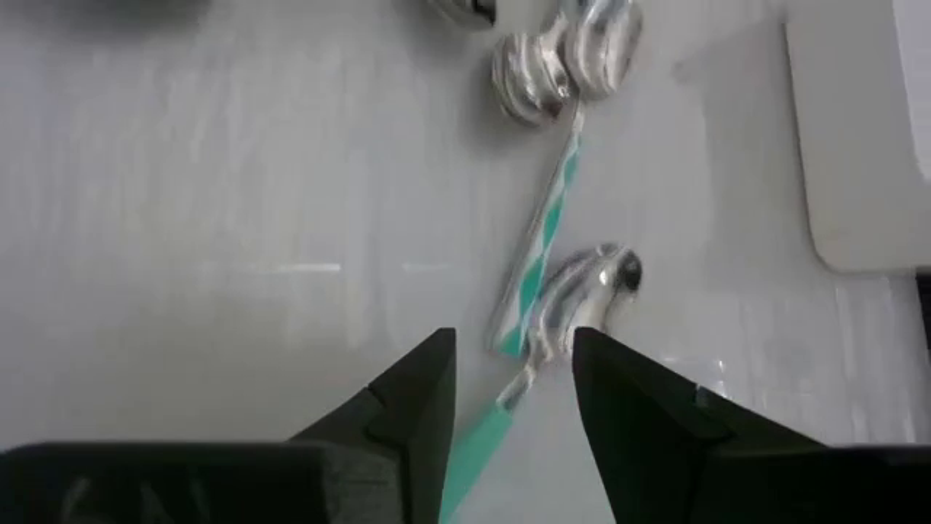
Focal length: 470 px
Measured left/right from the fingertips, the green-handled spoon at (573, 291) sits 1.2 inches right.
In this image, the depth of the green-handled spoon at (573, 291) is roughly 7.2 inches.
